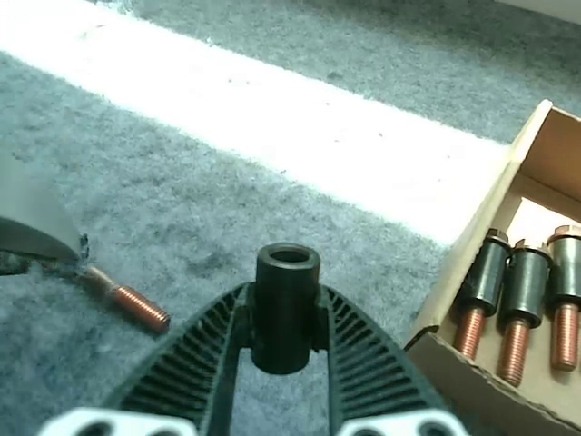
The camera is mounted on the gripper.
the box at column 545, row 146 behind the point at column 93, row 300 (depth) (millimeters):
41
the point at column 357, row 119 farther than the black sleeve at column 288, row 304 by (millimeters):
158
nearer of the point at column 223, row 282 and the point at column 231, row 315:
point at column 231, row 315
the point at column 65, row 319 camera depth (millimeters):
188
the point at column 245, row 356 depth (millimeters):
184
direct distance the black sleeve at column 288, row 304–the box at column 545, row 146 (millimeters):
197
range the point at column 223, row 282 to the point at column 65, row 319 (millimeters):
72
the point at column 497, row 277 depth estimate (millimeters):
196
